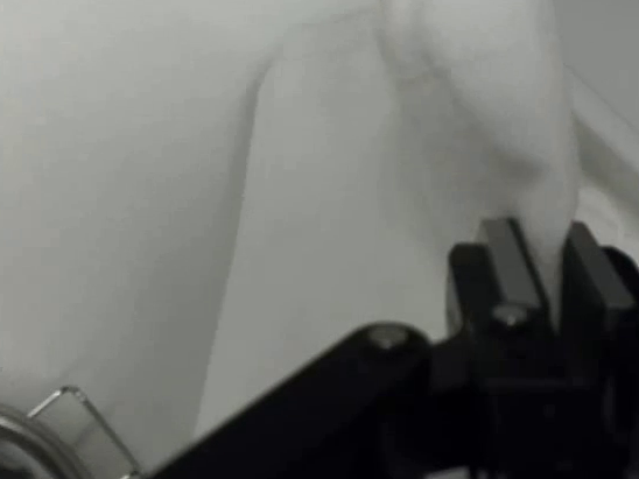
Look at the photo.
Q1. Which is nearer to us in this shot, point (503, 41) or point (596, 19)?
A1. point (503, 41)

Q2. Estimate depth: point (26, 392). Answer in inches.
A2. 10.4 in

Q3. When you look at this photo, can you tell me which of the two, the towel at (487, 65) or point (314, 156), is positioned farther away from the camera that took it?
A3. point (314, 156)

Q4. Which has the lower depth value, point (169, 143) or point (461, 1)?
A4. point (461, 1)

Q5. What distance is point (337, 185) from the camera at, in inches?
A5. 10.0 in

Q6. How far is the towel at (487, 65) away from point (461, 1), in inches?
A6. 0.6 in

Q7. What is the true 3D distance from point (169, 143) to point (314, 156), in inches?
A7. 1.9 in

